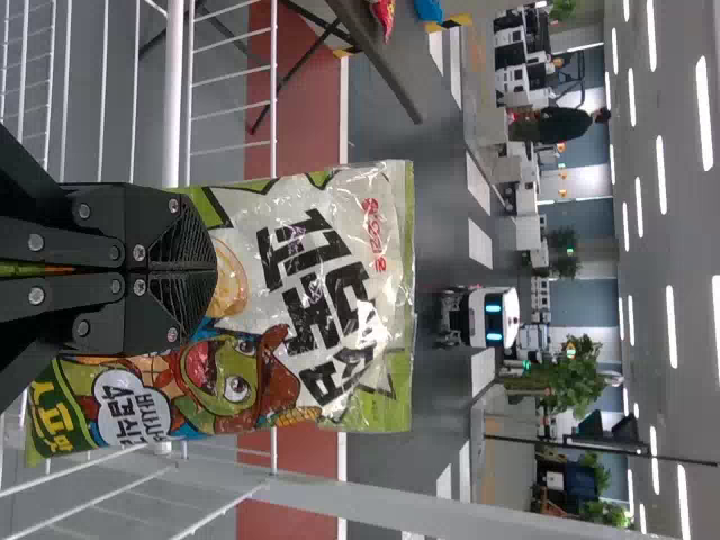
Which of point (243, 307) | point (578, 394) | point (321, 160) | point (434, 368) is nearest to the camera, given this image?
point (243, 307)

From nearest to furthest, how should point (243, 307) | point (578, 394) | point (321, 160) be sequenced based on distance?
point (243, 307)
point (321, 160)
point (578, 394)

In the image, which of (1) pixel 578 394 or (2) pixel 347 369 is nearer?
(2) pixel 347 369

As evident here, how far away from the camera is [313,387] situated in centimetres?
22.1

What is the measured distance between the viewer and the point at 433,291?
4202 millimetres

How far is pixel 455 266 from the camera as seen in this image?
4.834 m

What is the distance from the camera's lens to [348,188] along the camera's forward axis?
0.221 metres

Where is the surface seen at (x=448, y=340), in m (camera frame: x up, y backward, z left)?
(-0.703, -4.265, -0.799)

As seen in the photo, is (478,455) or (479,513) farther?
(478,455)

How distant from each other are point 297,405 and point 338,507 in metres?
0.087

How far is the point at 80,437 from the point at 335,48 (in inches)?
103.72

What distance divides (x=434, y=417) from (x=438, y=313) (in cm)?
97.5

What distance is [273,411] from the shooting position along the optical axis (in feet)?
0.728

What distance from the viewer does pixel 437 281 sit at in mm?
4276

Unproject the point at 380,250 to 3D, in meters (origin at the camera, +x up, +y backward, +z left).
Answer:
(0.009, -0.223, -0.008)

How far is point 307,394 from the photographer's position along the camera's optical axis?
22.1 cm

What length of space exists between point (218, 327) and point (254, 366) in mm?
26

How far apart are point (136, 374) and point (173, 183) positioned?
0.165m

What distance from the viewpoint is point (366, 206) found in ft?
0.726

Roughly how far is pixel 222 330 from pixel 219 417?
0.046m

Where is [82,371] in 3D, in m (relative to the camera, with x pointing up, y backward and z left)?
(-0.053, -0.221, 0.142)

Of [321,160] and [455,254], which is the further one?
[455,254]

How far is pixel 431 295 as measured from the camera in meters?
4.135
